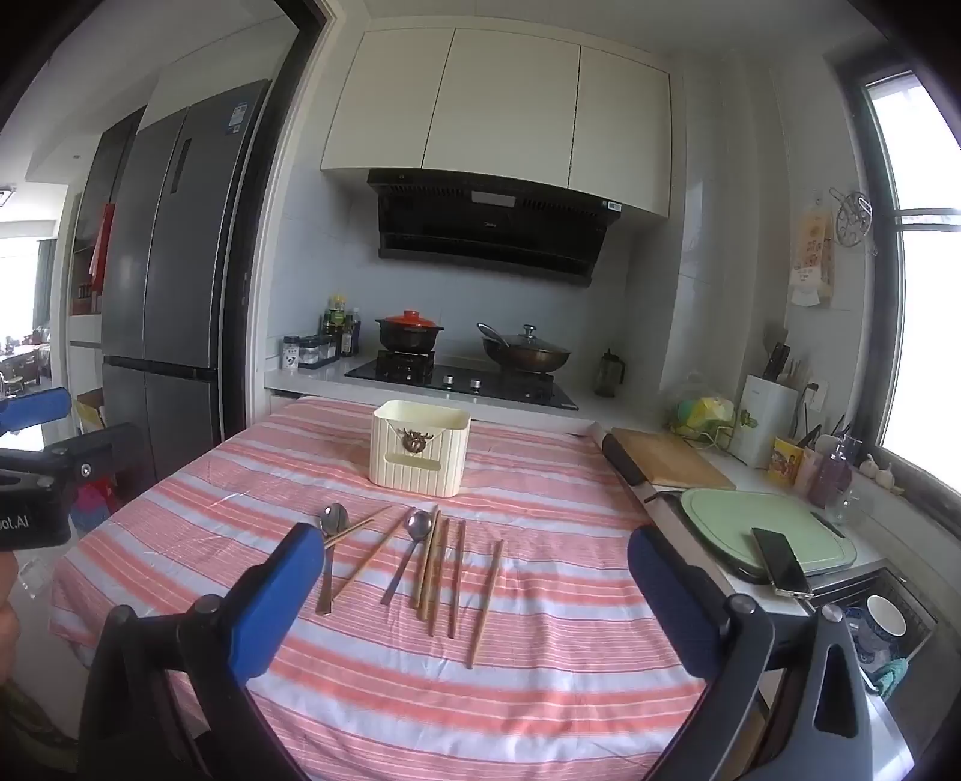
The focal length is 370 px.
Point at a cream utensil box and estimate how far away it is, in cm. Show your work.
Pixel: (418, 443)
Opposite edges: (371, 440), (465, 455)
Span in pixels = √((465 - 371)² + (455 - 440)²) = 95 px
True span ≈ 16.0 cm
Depth = focal length × true span / span in pixels = 370 × 16.0 / 95 = 62.3 cm
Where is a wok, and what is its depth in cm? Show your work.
Pixel: (522, 354)
Opposite edges: (483, 347), (564, 349)
Span in pixels = √((564 - 483)² + (349 - 347)²) = 81 px
True span ≈ 28.0 cm
Depth = focal length × true span / span in pixels = 370 × 28.0 / 81 = 127.9 cm
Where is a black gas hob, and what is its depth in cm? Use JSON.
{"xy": [418, 370], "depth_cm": 127.3}
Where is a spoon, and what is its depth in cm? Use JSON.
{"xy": [418, 524], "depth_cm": 50.6}
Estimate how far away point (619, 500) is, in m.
0.689
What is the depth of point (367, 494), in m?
0.589
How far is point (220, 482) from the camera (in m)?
0.514
